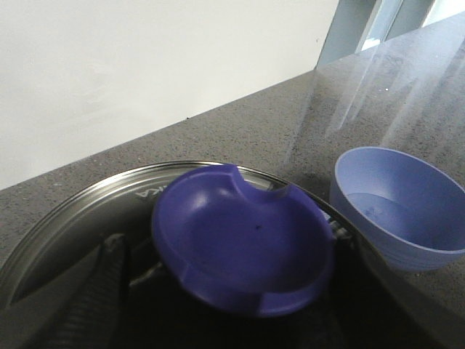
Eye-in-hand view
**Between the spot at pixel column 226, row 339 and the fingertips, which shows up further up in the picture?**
the fingertips

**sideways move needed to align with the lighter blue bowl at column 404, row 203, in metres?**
right by 0.204

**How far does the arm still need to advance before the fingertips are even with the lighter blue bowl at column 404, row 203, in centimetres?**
27.6

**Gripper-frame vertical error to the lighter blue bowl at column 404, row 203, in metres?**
down by 0.123

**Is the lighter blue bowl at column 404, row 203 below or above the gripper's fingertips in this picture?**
above

